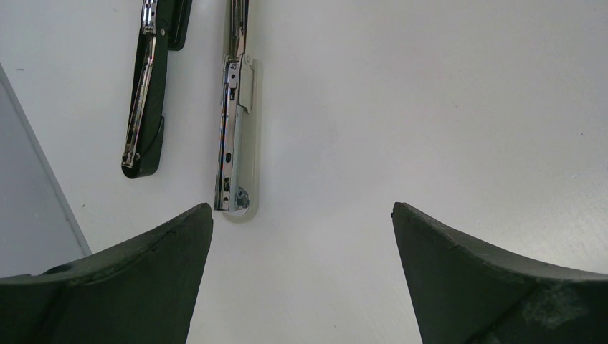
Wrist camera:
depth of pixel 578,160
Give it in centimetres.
About 22.3 cm
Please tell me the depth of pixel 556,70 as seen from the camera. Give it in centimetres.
About 22.7 cm
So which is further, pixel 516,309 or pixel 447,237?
Pixel 447,237
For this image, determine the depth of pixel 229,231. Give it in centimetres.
About 29.9 cm
